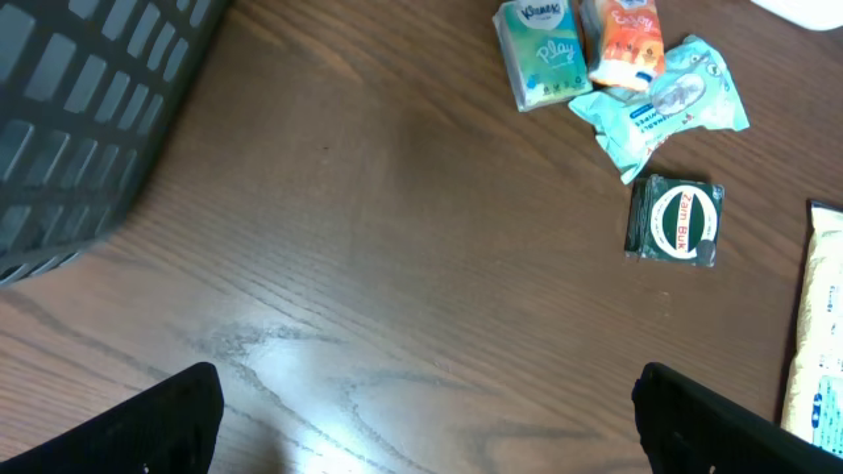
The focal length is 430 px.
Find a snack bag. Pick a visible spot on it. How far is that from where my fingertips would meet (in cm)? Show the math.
Where the fingertips would meet: at (420, 389), depth: about 9.5 cm
Snack bag: at (622, 25), depth: about 28.9 cm
Ahead = object depth - fingertip depth = 28.9 - 9.5 = 19.4 cm
Right of the fingertips: about 13.5 cm
Down from the fingertips: about -17.8 cm
Straight-line distance = sqrt(ahead^2 + right^2 + down^2) = sqrt(19.4^2 + 13.5^2 + (-17.8)^2) = 29.6 cm
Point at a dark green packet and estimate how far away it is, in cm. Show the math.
Location: (677, 204)
Edge pixels: (629, 213), (718, 226)
Size in pixels = sqrt((718 - 629)^2 + (226 - 213)^2) = 90 px
Actual size: about 6.6 cm
Distance = focal length * actual size / size in pixels = 430 * 6.6 / 90 = 31.5 cm
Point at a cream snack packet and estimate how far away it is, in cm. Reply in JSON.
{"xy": [812, 420], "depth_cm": 34.6}
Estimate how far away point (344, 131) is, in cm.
31.3
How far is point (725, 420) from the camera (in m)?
0.07
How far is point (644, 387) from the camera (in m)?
0.09
